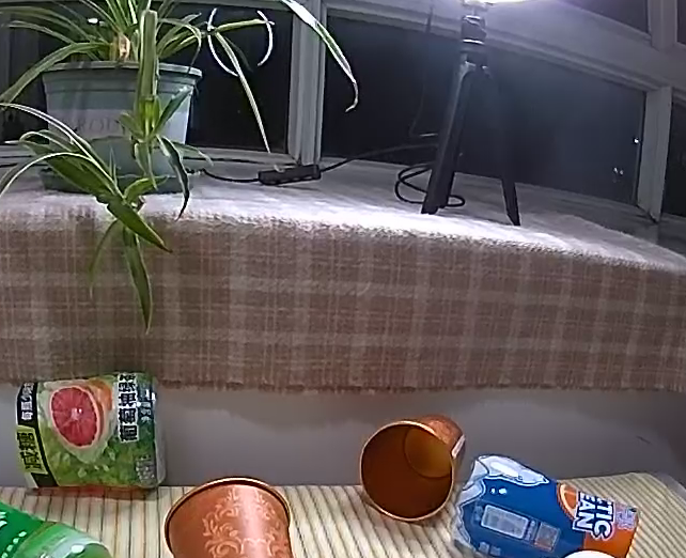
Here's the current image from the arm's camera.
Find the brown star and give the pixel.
I can't find the brown star in this picture.
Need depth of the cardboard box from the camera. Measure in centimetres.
This image doesn't seem to have a cardboard box in it.
